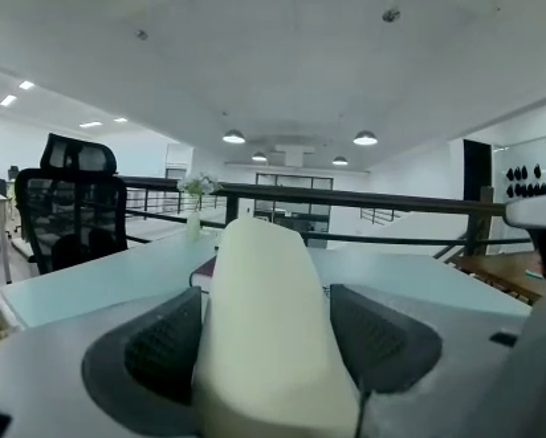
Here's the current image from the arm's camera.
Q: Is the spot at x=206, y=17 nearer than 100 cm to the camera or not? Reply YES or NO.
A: NO
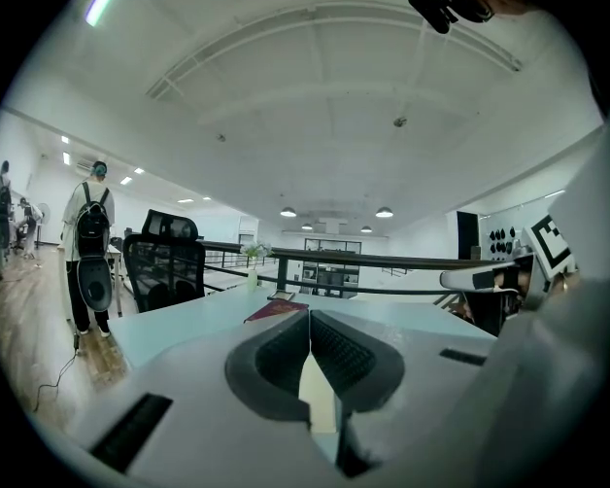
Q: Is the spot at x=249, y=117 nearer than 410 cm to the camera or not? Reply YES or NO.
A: YES
